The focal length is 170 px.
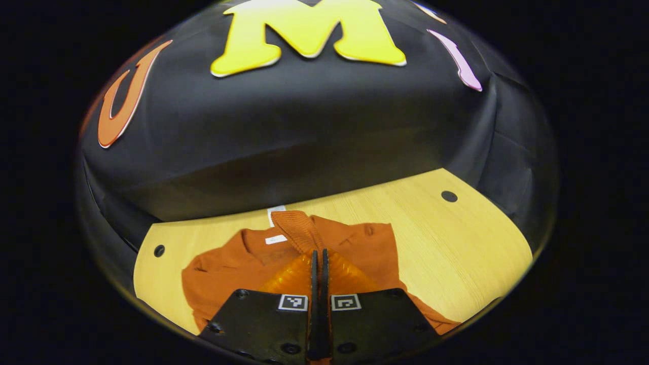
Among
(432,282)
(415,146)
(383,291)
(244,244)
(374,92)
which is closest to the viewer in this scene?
(383,291)

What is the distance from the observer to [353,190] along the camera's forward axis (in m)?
0.41

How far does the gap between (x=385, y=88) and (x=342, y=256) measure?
30.7cm

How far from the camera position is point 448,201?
336 millimetres

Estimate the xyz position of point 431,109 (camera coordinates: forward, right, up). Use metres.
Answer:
(0.273, 0.253, 0.201)

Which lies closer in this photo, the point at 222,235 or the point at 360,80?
the point at 360,80

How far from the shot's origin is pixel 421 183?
414mm

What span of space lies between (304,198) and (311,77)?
0.29 meters

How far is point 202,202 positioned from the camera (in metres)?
0.31

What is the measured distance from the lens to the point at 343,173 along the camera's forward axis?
356 mm

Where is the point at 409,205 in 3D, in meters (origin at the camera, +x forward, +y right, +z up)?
(0.349, 0.209, -0.053)

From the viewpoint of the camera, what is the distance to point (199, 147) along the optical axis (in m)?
0.22

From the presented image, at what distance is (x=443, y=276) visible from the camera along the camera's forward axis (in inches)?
6.94

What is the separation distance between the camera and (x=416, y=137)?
32.2 centimetres

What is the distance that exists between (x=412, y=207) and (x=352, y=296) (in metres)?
0.34

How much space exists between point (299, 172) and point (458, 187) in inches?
18.72

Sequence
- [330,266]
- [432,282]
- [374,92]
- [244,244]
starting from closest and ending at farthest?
[330,266], [432,282], [374,92], [244,244]

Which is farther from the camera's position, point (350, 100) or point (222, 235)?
point (222, 235)

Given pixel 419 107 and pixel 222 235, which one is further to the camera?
pixel 222 235

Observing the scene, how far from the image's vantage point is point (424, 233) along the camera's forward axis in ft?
0.88

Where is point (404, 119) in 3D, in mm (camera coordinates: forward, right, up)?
(278, 170, 155)

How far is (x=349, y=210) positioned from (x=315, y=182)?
0.340 feet

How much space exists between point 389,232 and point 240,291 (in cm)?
28.1
